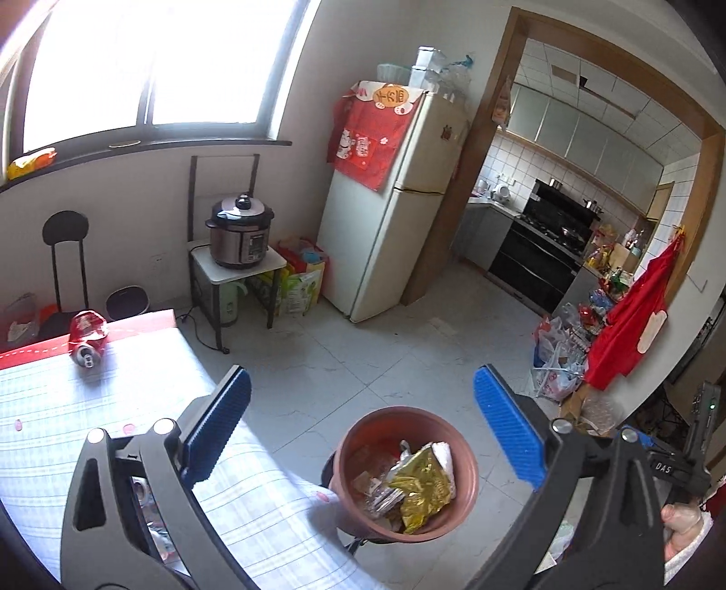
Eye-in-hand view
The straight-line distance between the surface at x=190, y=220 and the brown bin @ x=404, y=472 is 135.6 cm.
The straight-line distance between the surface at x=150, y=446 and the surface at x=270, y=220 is 117.0 cm.
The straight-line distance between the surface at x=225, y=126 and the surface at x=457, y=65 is 123.5 cm.
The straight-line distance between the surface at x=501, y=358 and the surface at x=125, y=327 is 214.5 cm.
